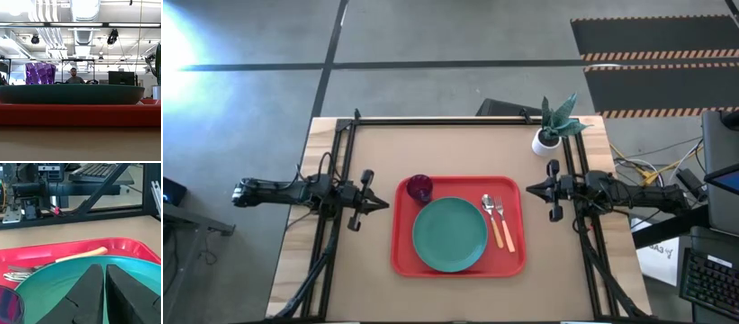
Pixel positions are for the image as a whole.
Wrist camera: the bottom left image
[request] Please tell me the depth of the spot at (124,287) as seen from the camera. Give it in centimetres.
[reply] Approximately 8.1 cm.
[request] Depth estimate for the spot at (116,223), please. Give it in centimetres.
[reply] That's 75.7 cm.
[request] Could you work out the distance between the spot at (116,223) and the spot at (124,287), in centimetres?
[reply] 68.6 cm
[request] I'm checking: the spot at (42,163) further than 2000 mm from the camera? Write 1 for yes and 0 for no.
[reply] 0
